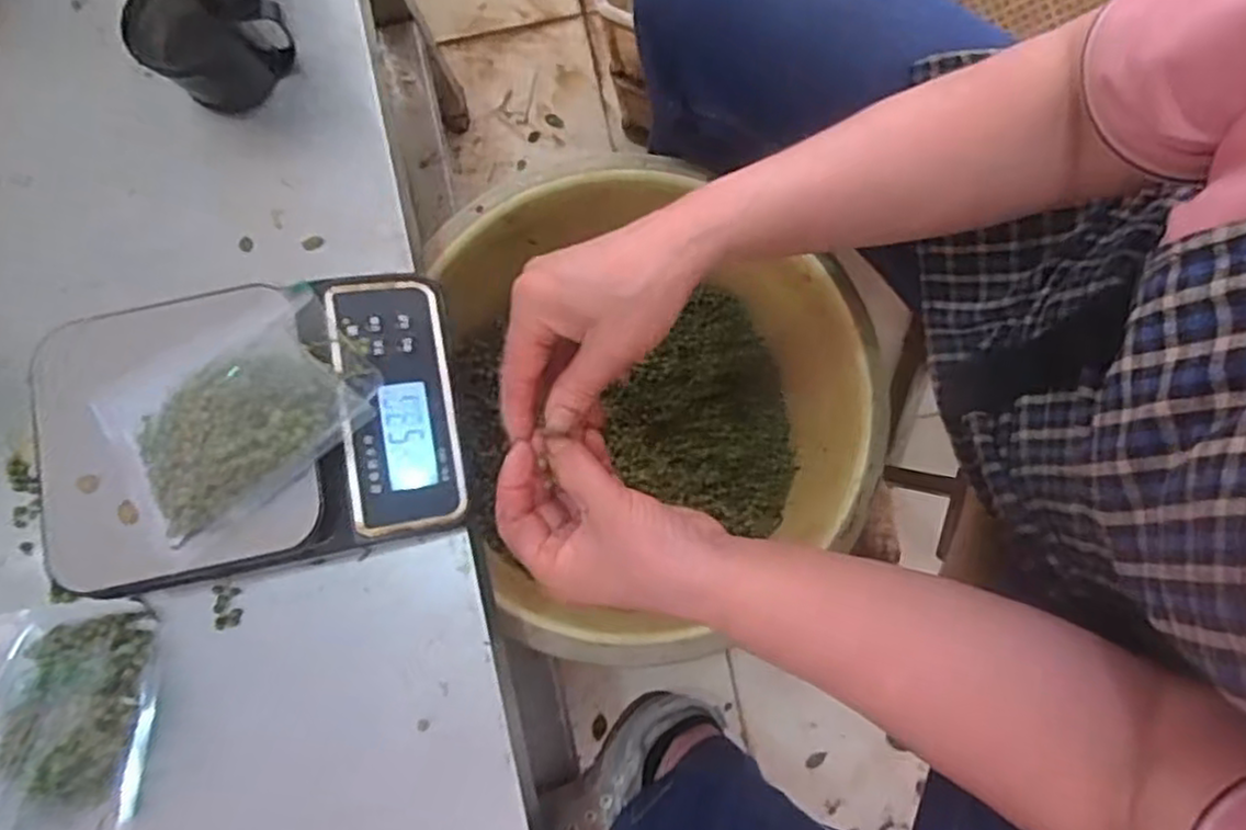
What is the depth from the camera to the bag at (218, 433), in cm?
39.6
